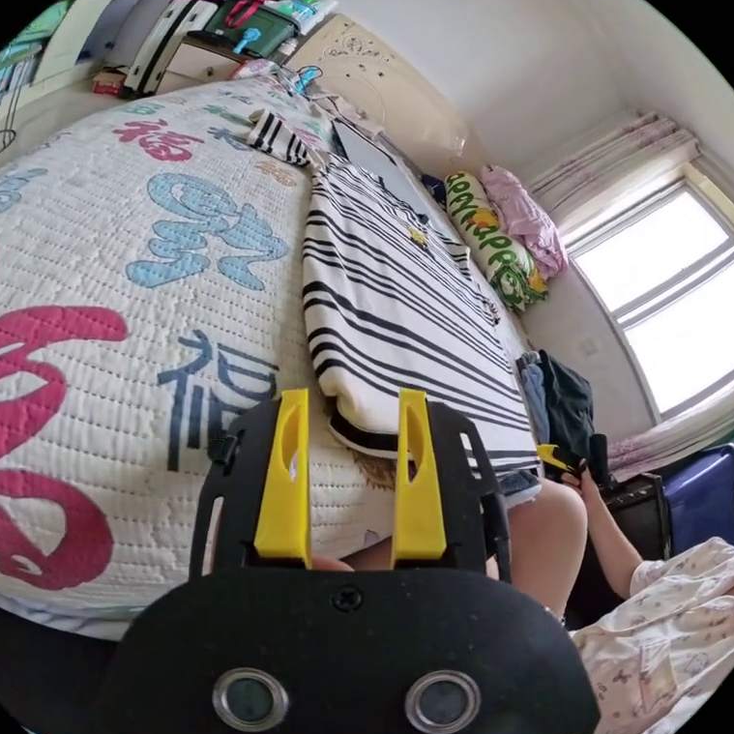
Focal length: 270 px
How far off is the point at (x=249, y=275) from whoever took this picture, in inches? 10.8 inches.
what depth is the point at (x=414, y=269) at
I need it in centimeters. 60.0 centimeters.
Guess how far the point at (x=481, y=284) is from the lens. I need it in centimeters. 138.8 centimeters.
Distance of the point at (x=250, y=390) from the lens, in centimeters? 21.1 centimeters.
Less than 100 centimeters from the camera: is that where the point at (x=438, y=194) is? No.
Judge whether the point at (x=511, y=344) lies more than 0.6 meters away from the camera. Yes.
